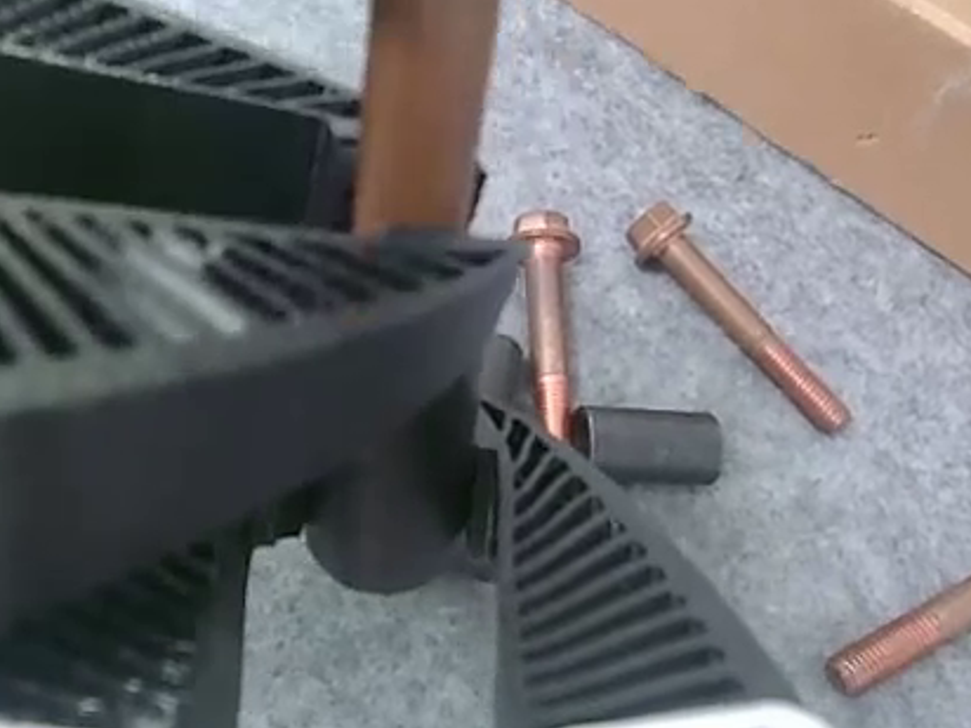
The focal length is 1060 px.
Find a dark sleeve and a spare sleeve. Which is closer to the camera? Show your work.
Dark sleeve: pixel (378, 561), depth ≈ 11.9 cm
Spare sleeve: pixel (646, 441), depth ≈ 25.6 cm
Compare the depths: 11.9 < 25.6
Answer: dark sleeve
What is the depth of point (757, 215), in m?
0.318
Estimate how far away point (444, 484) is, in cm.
11.4
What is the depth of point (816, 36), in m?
0.295
